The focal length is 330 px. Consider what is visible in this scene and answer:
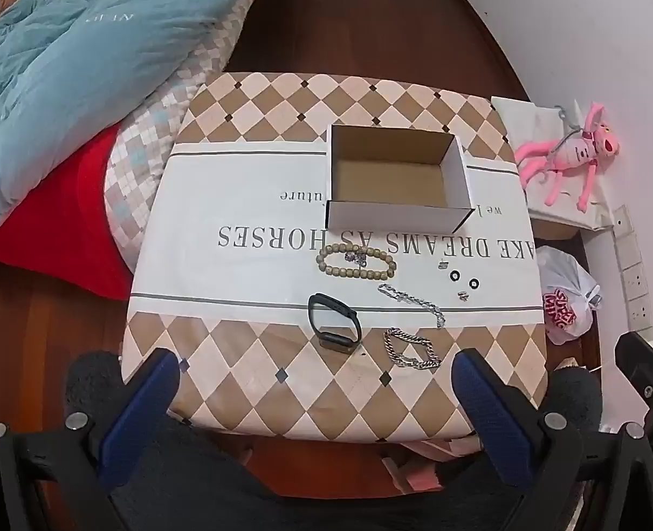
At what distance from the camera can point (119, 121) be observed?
16.93 inches

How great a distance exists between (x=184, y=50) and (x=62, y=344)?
0.899 metres

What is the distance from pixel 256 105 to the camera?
0.503 metres

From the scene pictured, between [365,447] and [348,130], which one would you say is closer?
[348,130]

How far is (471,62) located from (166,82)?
138.4cm

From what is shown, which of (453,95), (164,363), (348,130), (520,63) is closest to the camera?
(164,363)

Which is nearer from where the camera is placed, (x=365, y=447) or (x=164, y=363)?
(x=164, y=363)

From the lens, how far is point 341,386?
368 millimetres

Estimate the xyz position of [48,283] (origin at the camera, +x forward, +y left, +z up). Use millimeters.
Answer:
(824, 931, -69)

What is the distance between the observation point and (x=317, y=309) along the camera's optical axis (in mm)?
397

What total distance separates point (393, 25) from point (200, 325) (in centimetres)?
165.1

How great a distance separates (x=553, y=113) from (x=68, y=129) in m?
1.276

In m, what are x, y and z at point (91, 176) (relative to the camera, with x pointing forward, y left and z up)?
(0.391, 0.349, 0.130)

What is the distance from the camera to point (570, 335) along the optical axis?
2.373 feet

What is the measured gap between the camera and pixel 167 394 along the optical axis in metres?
0.095

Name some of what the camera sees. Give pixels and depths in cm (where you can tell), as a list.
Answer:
- blue quilt [69,48]: 32.4 cm
- thick silver chain bracelet [411,349]
- black smart band [334,322]
- pink plush toy [570,156]: 73.8 cm
- thin silver chain [414,300]
- open cardboard box [398,181]: 45.9 cm

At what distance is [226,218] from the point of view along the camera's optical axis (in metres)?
0.433

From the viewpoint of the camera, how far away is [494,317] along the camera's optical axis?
1.313 feet
